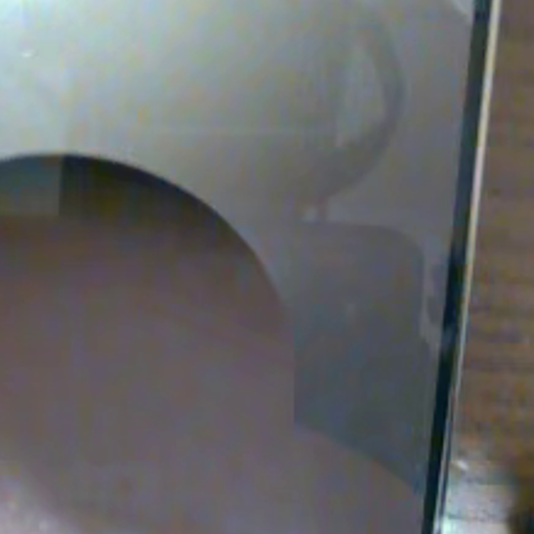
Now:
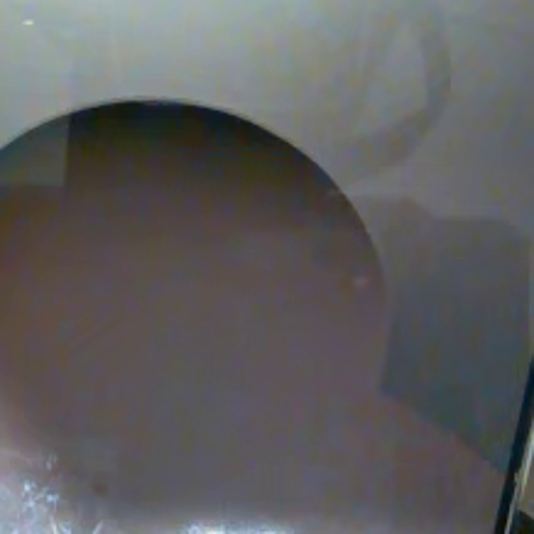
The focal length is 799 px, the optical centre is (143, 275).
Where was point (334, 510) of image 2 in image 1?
out of view
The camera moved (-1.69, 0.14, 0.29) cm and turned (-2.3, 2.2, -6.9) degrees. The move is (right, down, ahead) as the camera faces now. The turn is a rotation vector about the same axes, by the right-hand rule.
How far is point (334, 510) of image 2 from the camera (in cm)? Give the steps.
In image 1: out of view, so can't triangulate
Depth by eye ≈ 8.7 cm
